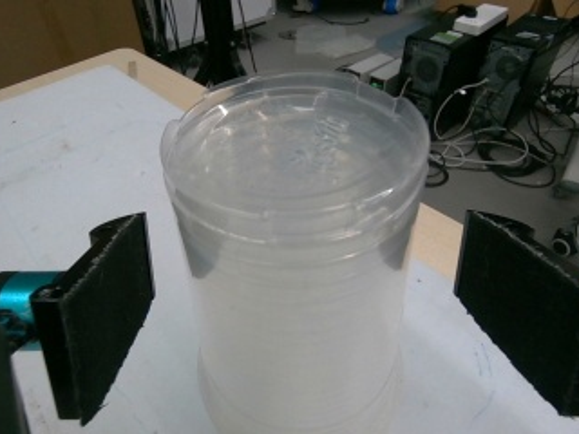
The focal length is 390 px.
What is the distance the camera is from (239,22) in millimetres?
2114

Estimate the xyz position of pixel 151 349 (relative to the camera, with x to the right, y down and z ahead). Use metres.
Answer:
(-0.086, 0.082, 0.237)

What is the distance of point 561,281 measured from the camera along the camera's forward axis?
0.071 meters

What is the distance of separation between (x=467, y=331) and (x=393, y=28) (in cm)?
245.4

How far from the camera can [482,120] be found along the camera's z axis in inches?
58.94

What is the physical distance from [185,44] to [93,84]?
1.740 m

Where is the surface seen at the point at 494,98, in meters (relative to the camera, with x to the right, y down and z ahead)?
(0.718, -0.417, 1.429)

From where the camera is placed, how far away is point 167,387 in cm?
22.1

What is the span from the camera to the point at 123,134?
16.27 inches

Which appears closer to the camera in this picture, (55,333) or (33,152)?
(55,333)

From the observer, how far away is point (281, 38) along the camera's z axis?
7.489 feet

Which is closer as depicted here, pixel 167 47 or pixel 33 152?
pixel 33 152

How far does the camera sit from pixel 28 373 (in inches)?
8.90

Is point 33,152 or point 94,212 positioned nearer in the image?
point 94,212

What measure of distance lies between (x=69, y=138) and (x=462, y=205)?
117.7cm

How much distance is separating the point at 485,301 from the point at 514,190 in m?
1.415

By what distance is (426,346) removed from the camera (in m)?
0.239
